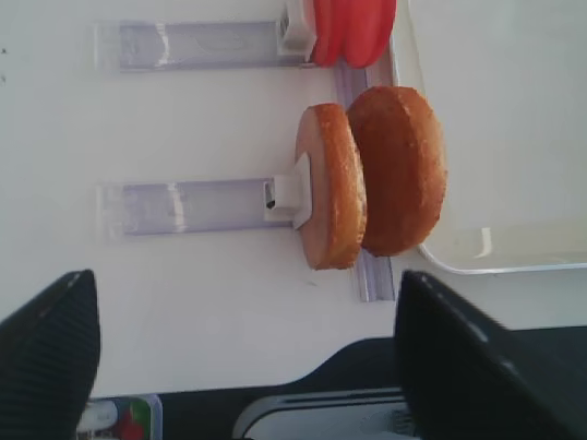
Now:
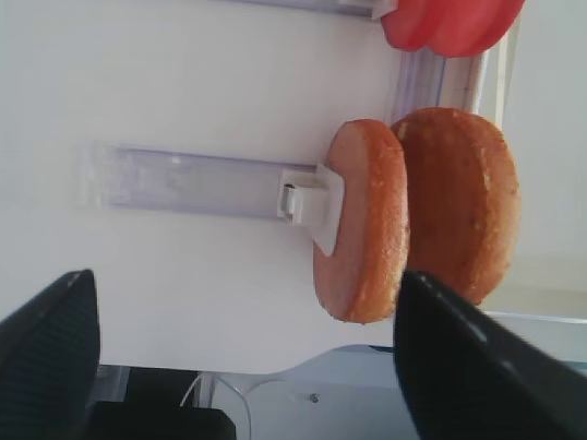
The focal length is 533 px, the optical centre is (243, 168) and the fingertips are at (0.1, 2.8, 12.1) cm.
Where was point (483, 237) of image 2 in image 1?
[418, 149]
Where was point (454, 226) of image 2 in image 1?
[396, 158]
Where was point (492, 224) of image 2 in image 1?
[421, 138]
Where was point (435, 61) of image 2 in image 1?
[361, 82]
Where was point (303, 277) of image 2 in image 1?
[299, 273]
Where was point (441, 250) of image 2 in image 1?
[394, 183]
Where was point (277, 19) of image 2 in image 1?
[235, 75]
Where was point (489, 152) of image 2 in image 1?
[404, 96]
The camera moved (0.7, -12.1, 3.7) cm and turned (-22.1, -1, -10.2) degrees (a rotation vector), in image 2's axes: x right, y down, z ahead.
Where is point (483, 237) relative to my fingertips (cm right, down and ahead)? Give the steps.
In image 1: (418, 149)
Lens distortion: small
Corrected for the turn = (418, 149) rotated by (22.1, 1, 10.2) degrees = (463, -34)
Disparity in y = -34 - 237 = -271 px
Pixels from centre = -34 - 168 = -202 px
Depth = (focal length · move down - pixels from centre · move ahead) / disparity = (533 · (-12.1) - (-202) · 3.7) / (-271) = (-6449.3 - (-747.4)) / (-271) = -5701.9 / (-271) = 21.0 cm
Right of the camera = (x - centre x) · depth / focal length = (483 - 243) · 21.0 / 533 = 9.5 cm
Down from the camera = (y - centre y) · depth / focal length = (237 - 168) · 21.0 / 533 = 2.7 cm
From the fingertips = (right, down, depth) - fingertips = (9.5, 2.7, 21.0) - (0.1, 2.8, 12.1) = (9.4, -0.1, 8.9) cm
Would closing now pinch that exact spot? no
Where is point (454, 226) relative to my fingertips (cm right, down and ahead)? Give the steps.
In image 1: (396, 158)
Lens distortion: small
Corrected for the turn = (396, 158) rotated by (22.1, 1, 10.2) degrees = (437, -28)
Disparity in y = -28 - 226 = -254 px
Pixels from centre = -28 - 168 = -196 px
Depth = (focal length · move down - pixels from centre · move ahead) / disparity = (533 · (-12.1) - (-196) · 3.7) / (-254) = (-6449.3 - (-725.2)) / (-254) = -5724.1 / (-254) = 22.5 cm
Right of the camera = (x - centre x) · depth / focal length = (454 - 243) · 22.5 / 533 = 8.9 cm
Down from the camera = (y - centre y) · depth / focal length = (226 - 168) · 22.5 / 533 = 2.4 cm
From the fingertips = (right, down, depth) - fingertips = (8.9, 2.4, 22.5) - (0.1, 2.8, 12.1) = (8.8, -0.4, 10.4) cm
Would closing now pinch that exact spot? no
